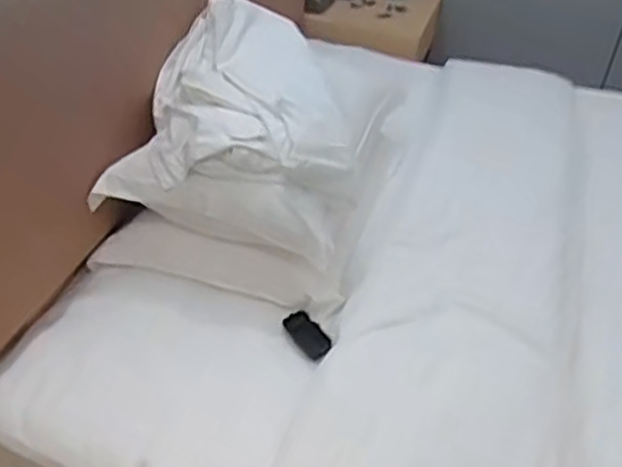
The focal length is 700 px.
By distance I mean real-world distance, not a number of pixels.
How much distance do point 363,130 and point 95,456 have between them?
110.9 centimetres

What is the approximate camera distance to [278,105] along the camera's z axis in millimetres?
1284

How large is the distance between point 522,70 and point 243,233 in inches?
50.53

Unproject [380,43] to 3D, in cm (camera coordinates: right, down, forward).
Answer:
(26.2, -71.9, 269.0)

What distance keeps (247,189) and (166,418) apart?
41.8 centimetres

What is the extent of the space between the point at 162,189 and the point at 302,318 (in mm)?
343

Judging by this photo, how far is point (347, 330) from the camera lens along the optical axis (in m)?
1.216

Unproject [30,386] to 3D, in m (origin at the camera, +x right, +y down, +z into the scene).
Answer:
(-0.438, 0.238, 1.064)

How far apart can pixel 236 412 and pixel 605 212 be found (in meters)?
1.331

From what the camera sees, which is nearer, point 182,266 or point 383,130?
point 182,266

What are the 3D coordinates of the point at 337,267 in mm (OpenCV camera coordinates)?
(47, 62, 1252)

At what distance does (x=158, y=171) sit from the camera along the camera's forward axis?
124.8cm

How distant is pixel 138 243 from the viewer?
1.302 m

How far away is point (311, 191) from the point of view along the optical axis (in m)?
1.265

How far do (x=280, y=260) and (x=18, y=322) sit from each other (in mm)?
469

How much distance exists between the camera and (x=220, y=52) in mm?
1488

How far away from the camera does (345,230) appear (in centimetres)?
127.6

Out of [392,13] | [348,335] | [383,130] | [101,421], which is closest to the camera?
[101,421]

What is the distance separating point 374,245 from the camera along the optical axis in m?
1.300

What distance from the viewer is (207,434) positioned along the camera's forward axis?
3.496 feet

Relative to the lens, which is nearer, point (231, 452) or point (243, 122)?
point (231, 452)

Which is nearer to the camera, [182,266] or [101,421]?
[101,421]

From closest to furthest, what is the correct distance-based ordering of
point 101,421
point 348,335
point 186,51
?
point 101,421 < point 348,335 < point 186,51
